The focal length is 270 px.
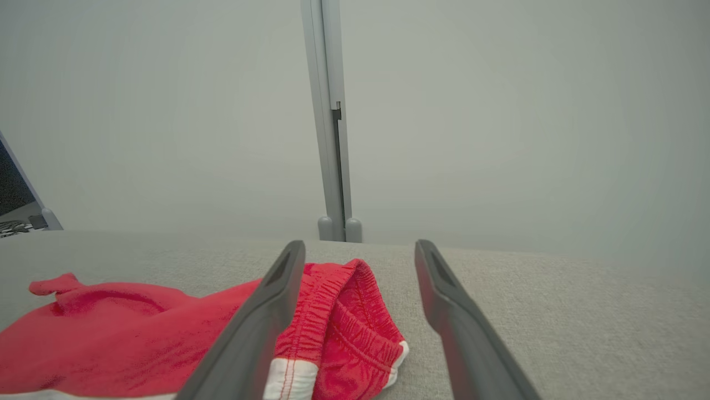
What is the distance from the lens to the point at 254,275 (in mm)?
291

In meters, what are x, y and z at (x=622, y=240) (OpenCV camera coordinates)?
(0.577, 0.040, 0.568)

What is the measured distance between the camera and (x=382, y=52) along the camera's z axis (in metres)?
0.499

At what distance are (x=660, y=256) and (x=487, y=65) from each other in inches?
22.32

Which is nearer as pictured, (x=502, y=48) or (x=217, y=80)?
(x=502, y=48)

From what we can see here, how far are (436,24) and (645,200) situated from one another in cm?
53.7

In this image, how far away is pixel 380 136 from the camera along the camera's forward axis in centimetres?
57.0

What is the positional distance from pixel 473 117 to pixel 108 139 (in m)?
0.893

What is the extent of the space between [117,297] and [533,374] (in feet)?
1.012

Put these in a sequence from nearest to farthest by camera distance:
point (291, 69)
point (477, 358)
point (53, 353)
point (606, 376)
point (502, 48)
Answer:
point (477, 358), point (53, 353), point (606, 376), point (502, 48), point (291, 69)

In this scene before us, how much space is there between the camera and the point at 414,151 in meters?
0.571

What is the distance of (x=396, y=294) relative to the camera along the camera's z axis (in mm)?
259

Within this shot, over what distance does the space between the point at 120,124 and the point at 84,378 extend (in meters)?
0.767

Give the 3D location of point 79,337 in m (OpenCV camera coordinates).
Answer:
(-0.169, 0.071, 0.160)

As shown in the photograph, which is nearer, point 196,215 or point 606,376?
point 606,376

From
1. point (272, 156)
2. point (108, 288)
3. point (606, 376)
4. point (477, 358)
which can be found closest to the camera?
point (477, 358)

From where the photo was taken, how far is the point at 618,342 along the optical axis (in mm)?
204

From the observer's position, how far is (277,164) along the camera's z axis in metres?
0.645

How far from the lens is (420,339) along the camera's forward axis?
211 mm

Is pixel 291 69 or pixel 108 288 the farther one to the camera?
pixel 291 69

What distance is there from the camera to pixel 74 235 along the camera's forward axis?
42.4 cm

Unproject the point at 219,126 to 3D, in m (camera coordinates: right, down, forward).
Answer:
(-0.313, -0.221, 0.627)

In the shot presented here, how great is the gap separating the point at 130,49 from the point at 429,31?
25.02 inches
